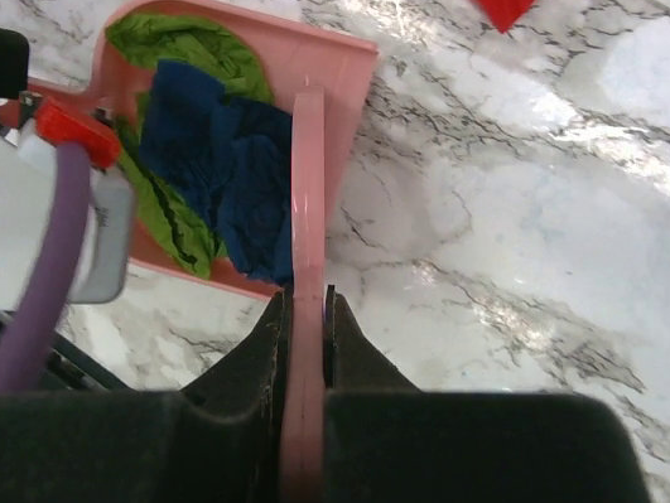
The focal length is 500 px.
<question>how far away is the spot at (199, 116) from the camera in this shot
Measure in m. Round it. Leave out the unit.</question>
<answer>0.23</answer>
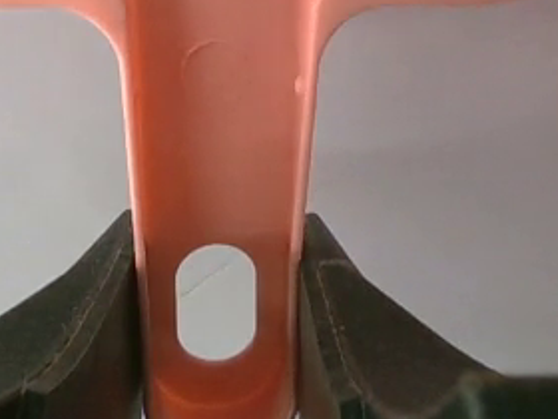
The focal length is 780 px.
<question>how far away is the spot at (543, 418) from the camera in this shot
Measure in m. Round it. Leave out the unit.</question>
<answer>0.03</answer>
